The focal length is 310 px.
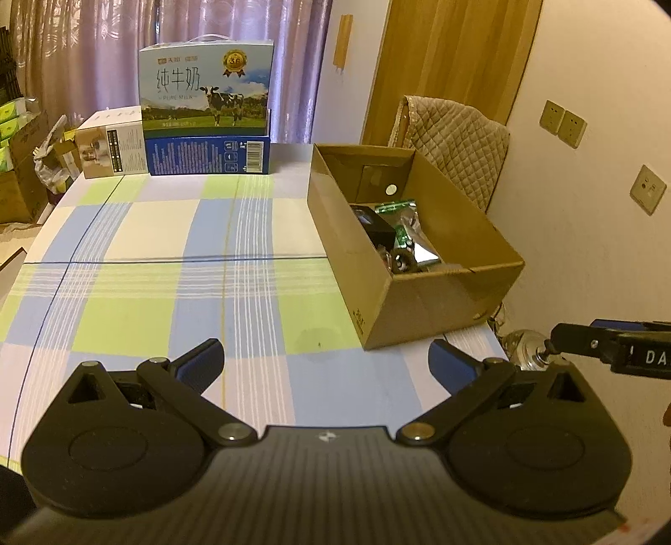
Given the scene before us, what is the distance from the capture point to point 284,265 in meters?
0.478

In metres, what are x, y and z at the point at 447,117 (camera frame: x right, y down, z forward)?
(0.345, -0.427, 0.785)

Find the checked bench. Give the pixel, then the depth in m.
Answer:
(168, 260), 0.445 m

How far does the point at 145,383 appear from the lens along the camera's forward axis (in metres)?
0.076

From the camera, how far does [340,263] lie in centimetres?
43.9

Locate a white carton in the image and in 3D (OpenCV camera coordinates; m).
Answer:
(113, 146), at (-0.475, -0.264, 0.541)

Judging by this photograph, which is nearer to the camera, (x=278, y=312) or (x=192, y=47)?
(x=278, y=312)

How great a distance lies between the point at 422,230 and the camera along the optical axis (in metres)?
0.594

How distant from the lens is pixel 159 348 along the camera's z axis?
0.336 meters

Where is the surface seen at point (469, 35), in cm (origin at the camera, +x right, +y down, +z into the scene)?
(40.3, -65.7, 64.3)

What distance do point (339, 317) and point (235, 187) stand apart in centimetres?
36.9

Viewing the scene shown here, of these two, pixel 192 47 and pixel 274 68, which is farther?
pixel 274 68

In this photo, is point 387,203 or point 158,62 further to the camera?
point 387,203

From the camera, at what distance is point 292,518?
0.038 metres

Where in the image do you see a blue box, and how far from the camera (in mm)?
(208,156), 610 mm

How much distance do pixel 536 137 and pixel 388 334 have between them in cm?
83.7

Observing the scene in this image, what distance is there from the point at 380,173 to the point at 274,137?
1161 millimetres

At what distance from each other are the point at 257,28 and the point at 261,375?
60.44 inches

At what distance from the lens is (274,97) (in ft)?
4.666

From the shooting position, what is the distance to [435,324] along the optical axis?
1.259 feet
